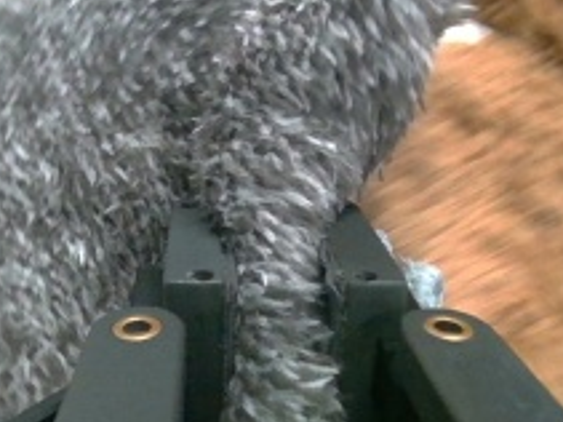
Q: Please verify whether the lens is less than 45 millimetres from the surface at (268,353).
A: no
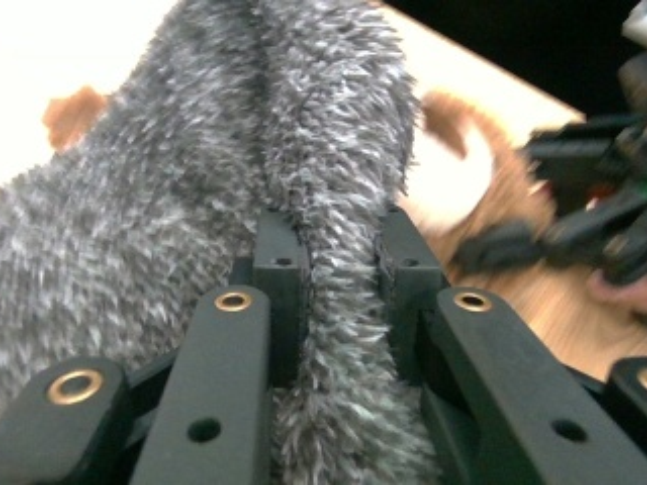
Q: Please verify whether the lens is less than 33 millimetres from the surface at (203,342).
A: no
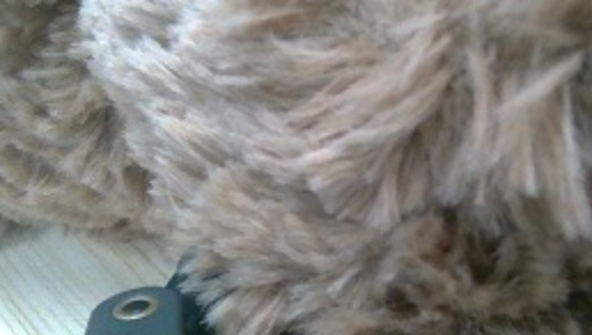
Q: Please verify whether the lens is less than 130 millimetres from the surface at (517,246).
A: yes
